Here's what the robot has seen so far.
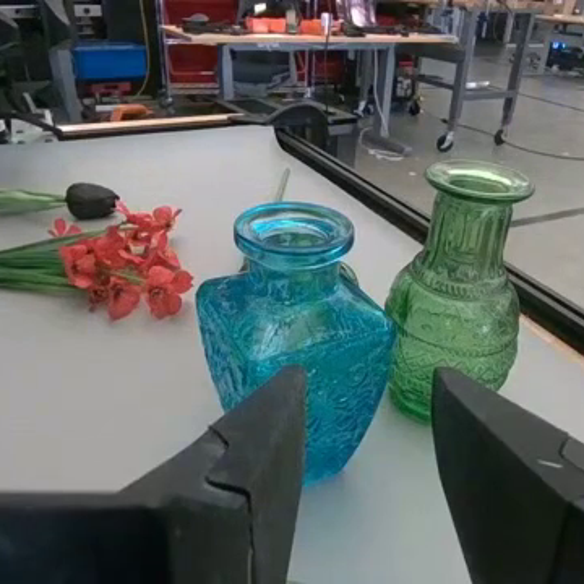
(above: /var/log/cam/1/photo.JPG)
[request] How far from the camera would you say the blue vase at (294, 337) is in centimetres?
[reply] Roughly 19.4 cm.
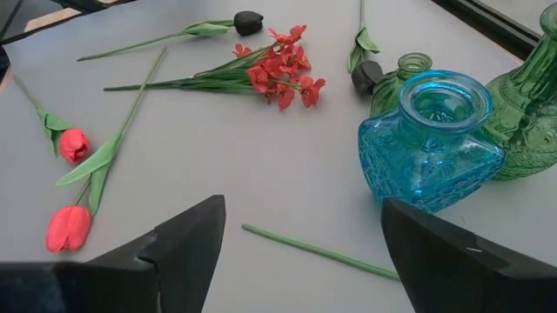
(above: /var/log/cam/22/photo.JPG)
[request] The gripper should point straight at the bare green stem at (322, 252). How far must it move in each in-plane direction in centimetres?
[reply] The offset is 2.6 cm right and 10.8 cm down.
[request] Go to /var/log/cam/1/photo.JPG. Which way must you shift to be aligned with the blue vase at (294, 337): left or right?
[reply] For the blue vase at (294, 337), it's left.
